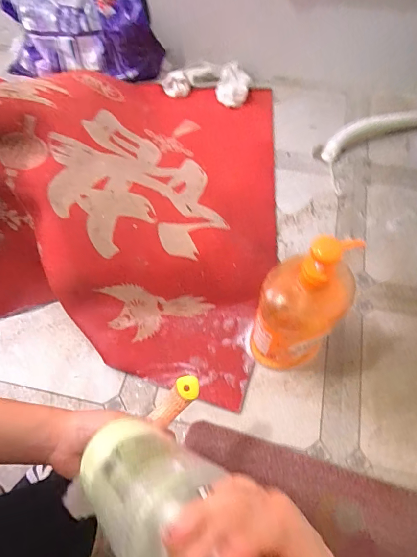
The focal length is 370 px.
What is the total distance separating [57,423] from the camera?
355 mm

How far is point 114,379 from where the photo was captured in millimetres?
575

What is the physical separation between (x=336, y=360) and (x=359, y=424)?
0.319ft

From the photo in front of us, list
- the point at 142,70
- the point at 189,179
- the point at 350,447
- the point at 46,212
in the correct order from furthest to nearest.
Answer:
the point at 142,70
the point at 189,179
the point at 46,212
the point at 350,447

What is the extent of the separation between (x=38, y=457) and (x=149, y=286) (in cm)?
31.0

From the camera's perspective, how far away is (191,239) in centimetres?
60.0

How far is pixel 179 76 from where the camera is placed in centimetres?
90.2

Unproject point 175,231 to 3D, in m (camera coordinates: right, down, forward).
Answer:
(-0.052, -0.075, 0.597)

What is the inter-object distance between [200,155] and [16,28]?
619 millimetres

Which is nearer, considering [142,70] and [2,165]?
[2,165]

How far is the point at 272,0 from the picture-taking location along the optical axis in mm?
870

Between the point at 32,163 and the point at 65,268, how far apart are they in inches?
6.53

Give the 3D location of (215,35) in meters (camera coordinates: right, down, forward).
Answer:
(0.019, -0.645, 0.984)

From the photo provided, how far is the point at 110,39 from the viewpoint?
870 mm

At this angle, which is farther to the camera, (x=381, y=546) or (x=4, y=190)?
(x=4, y=190)

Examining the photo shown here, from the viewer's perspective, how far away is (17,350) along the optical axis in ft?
2.03

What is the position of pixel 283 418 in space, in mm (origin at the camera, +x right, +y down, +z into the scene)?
(110, 206, 538)

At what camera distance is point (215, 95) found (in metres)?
0.89

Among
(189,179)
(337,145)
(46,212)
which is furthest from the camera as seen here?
(337,145)

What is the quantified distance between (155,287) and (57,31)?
717 millimetres

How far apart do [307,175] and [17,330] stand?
624 mm

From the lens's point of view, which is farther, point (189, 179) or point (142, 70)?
point (142, 70)

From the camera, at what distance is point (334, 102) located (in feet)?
3.02
